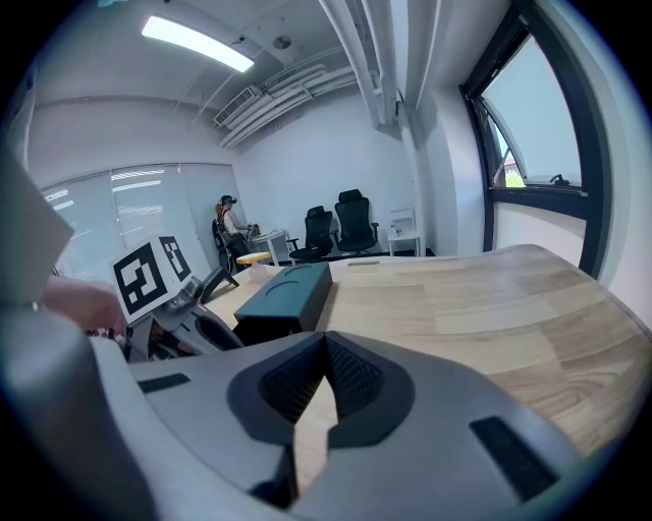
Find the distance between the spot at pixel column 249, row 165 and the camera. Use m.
Approximately 2.67 metres.
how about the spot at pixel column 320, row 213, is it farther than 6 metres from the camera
No.
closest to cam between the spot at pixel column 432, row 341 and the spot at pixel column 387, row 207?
The spot at pixel column 432, row 341.
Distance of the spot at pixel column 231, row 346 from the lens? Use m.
Approximately 0.18 metres.
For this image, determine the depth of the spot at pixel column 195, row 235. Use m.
Approximately 2.08 metres.
